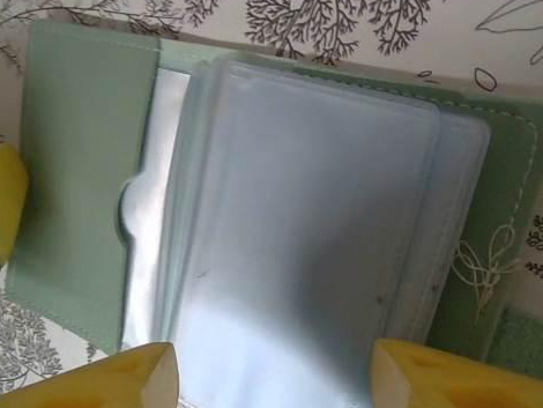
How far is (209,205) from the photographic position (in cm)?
12.0

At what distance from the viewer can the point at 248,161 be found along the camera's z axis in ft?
0.366

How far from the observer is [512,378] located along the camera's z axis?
0.239ft

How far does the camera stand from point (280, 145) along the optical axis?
10.7 centimetres

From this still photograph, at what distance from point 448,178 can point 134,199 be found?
8.9 cm

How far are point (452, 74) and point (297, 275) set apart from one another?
0.057 metres

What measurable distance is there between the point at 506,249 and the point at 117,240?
10.7 cm

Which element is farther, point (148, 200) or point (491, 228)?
point (148, 200)

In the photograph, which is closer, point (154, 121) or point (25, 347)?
point (154, 121)

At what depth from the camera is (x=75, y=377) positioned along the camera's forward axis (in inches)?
2.97

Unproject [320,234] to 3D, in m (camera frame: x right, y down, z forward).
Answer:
(0.011, 0.007, 0.105)

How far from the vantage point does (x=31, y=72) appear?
0.520ft

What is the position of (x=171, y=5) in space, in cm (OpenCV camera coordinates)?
(-2.9, -5.8, 12.9)

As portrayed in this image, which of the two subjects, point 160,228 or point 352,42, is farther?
point 160,228

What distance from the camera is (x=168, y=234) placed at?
13.1cm

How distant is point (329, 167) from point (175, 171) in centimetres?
4.8

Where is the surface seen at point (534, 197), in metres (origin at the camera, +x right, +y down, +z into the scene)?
(0.052, -0.001, 0.089)

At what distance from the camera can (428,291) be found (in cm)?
9.7

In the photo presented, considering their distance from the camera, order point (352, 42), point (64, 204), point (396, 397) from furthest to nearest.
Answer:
point (64, 204) > point (352, 42) > point (396, 397)

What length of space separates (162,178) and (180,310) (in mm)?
38

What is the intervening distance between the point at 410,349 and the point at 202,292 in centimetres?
6.1

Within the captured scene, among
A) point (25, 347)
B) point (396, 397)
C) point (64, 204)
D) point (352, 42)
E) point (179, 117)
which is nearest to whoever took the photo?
point (396, 397)

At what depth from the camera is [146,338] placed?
14.5 cm
